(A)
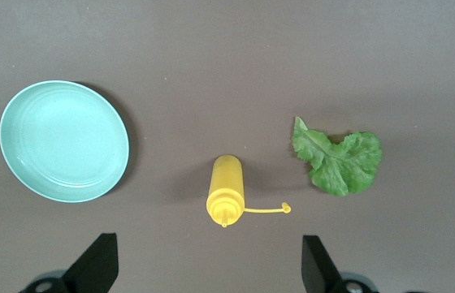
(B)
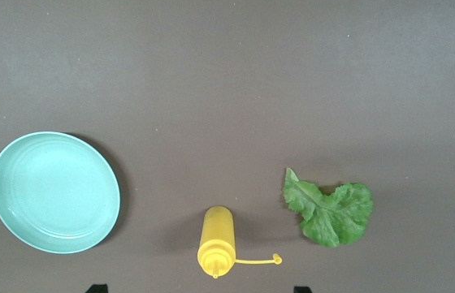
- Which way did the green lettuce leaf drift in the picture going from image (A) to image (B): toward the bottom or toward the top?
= toward the bottom
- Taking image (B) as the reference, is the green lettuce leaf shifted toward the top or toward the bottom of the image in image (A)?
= toward the top
